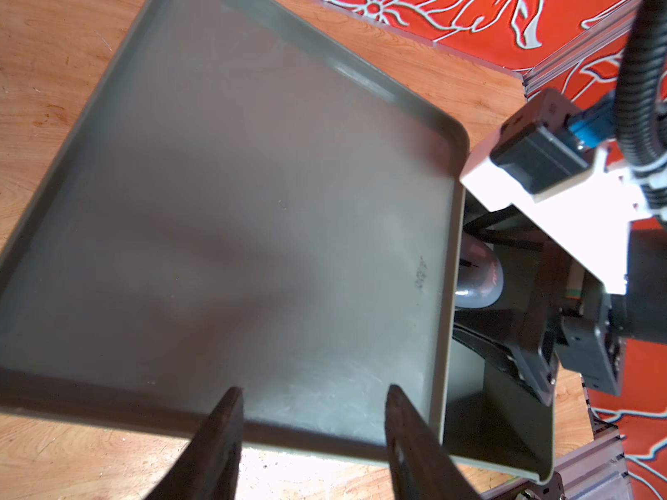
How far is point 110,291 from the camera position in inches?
4.07

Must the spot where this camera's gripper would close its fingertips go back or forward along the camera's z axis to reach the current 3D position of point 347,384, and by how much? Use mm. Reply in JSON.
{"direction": "forward", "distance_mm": 45}

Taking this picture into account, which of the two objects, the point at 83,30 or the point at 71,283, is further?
the point at 83,30

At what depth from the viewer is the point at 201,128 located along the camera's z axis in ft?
0.42

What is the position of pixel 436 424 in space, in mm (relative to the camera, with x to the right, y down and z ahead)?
(54, 86, 155)

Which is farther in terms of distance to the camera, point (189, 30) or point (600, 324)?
point (600, 324)

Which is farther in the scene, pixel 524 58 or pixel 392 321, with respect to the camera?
pixel 524 58

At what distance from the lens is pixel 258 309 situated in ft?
0.42

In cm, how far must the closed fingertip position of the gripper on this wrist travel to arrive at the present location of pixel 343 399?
4.9

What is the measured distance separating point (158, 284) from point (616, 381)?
0.773 feet

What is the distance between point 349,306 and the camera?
5.80 inches

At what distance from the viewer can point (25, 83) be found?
0.26 metres

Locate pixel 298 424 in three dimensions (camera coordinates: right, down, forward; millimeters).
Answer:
(-16, 74, 128)

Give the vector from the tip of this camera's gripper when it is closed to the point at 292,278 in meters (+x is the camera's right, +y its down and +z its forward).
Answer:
(-0.013, -0.035, 0.041)

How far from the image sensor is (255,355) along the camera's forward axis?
0.410 feet

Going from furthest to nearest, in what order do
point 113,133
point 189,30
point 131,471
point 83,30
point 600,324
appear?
point 83,30 → point 131,471 → point 600,324 → point 189,30 → point 113,133

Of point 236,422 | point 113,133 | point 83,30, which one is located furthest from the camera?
point 83,30

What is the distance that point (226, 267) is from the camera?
12.4 cm

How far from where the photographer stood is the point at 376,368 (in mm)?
149

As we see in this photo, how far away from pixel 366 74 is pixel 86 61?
1.066 feet

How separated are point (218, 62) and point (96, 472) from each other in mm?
336

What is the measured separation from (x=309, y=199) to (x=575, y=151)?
118 mm

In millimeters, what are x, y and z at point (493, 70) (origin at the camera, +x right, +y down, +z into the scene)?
(346, -367, 629)

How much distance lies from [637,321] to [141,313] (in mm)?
244

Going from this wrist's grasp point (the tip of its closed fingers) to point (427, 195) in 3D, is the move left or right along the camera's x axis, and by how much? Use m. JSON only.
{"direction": "right", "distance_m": 0.065}

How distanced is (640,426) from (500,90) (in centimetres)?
67.9

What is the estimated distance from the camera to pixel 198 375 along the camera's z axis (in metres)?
0.11
